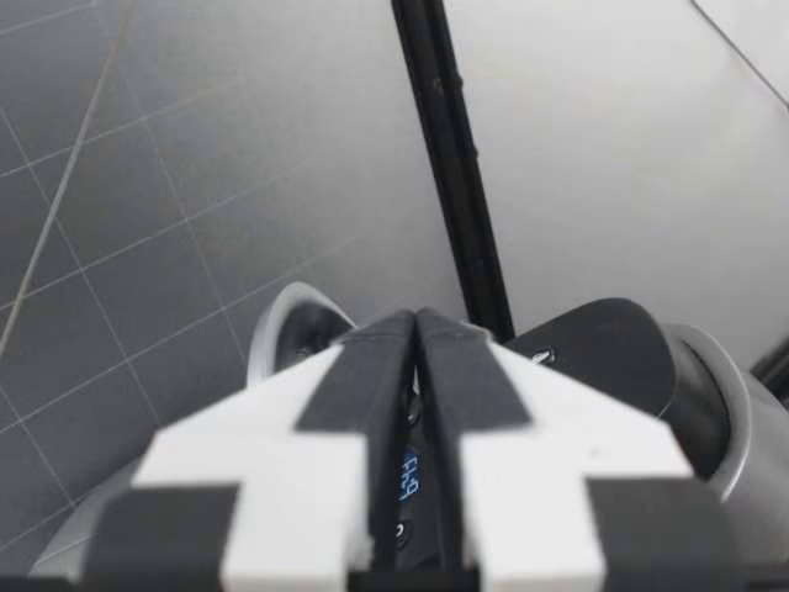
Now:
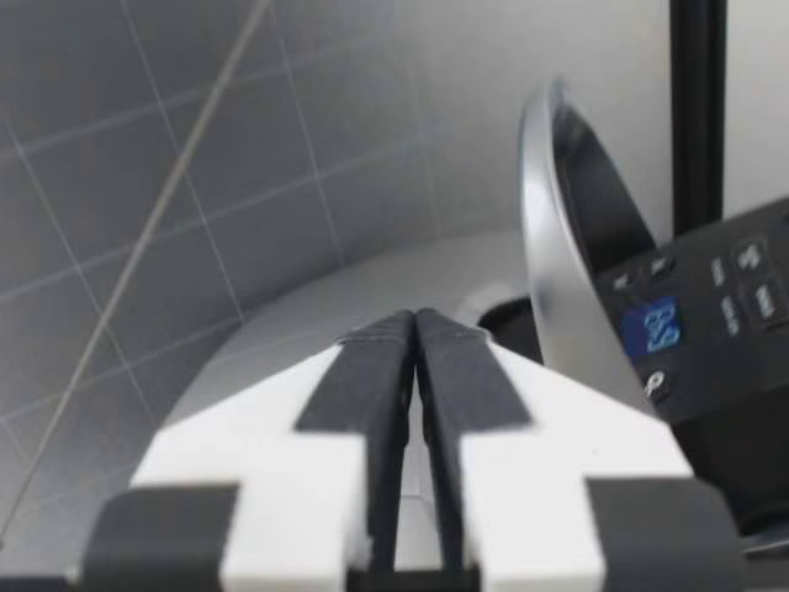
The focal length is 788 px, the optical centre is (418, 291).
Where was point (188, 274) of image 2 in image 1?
[12, 473]
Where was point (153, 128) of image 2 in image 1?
out of view
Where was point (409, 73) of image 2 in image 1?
[200, 259]
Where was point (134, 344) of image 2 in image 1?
out of view
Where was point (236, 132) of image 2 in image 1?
[41, 339]
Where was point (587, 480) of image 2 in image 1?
on the gripper
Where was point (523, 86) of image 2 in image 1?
[309, 251]
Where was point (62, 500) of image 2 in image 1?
out of view
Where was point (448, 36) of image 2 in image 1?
[230, 222]
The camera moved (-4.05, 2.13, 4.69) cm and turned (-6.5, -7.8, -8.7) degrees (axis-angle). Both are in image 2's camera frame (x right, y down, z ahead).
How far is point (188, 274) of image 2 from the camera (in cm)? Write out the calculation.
Match in image 1: (12, 473)
Lens distortion: small
With the camera's turn undone = (12, 473) rotated by (6.5, 7.8, 8.7) degrees = (130, 323)
Disparity in x = 130 - 188 = -58 px
Pixels from centre = 130 - 418 = -288 px
Depth = (focal length * move right - pixels from centre * move ahead) / disparity = (788 * (-4.05) - (-288) * 4.69) / (-58) = (-3191.4 - (-1350.72)) / (-58) = -1840.68 / (-58) = 31.7 cm
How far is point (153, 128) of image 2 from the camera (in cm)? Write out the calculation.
Match in image 1: out of view, so can't triangulate
Estimated depth: about 28.4 cm
